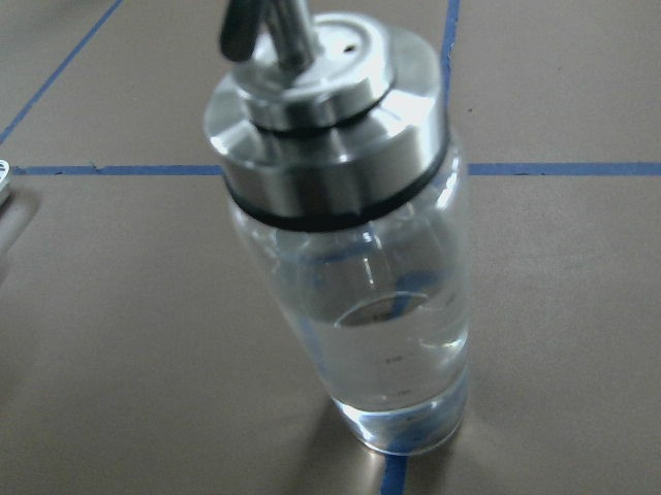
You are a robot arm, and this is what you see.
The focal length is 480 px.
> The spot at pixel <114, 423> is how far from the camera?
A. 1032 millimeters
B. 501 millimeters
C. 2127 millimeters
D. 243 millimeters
D.
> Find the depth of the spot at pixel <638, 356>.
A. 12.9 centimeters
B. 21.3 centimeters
B.
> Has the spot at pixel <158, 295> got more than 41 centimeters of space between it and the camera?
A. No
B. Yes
A.
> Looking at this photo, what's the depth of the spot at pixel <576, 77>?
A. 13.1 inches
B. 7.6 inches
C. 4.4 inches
A.
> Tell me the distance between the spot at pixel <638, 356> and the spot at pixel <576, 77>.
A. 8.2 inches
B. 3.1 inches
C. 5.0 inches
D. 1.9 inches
A.
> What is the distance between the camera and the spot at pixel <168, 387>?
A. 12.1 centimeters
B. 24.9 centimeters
B.
